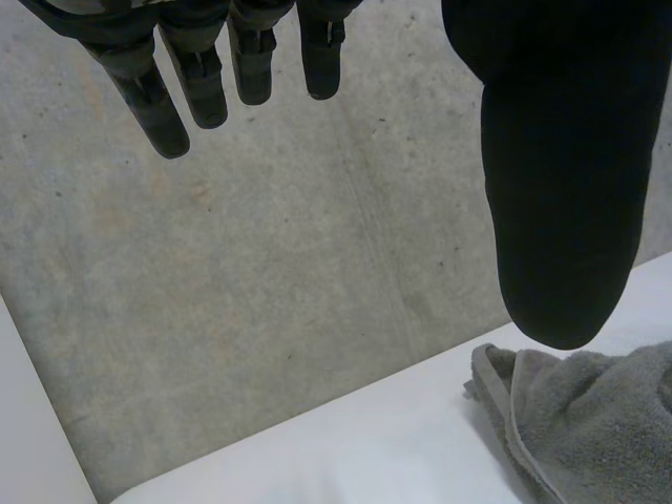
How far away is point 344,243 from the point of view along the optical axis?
0.70 meters

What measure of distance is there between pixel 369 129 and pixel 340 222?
0.542 feet

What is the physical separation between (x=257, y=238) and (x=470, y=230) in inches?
14.99

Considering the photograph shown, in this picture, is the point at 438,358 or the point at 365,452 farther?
the point at 438,358

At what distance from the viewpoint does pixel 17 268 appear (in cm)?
61.3

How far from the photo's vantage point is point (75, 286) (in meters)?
0.63

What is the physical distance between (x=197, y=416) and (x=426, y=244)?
0.48m

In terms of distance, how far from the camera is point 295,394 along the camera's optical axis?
0.70 m

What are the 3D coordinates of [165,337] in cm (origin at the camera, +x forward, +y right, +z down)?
(65.8, -27.5, 13.2)

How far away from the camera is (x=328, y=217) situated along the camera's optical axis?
697 mm

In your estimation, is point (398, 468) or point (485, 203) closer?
point (398, 468)

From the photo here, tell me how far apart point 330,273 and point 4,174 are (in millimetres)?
513

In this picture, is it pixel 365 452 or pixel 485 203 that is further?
pixel 485 203

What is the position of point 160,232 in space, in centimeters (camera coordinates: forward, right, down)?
(64.8, -27.9, -3.6)

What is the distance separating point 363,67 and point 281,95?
0.15 m

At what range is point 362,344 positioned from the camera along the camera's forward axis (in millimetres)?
722

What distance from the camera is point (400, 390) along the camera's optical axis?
67.4cm

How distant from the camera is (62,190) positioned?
24.36 inches

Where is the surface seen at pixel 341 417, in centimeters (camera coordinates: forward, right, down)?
(65.9, 0.8, 26.0)

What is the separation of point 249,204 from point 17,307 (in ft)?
1.25

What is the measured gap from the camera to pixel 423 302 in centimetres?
74.0
